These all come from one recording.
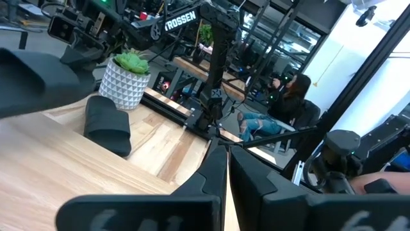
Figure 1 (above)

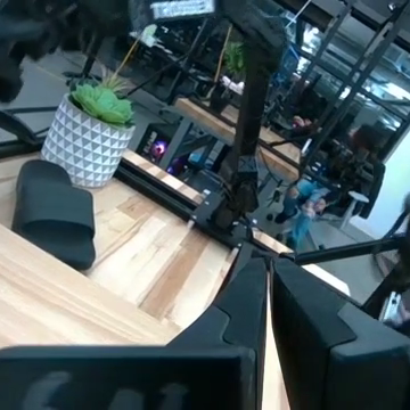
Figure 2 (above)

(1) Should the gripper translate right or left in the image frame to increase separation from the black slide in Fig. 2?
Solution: Right
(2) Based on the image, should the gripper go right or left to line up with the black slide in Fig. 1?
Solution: Left
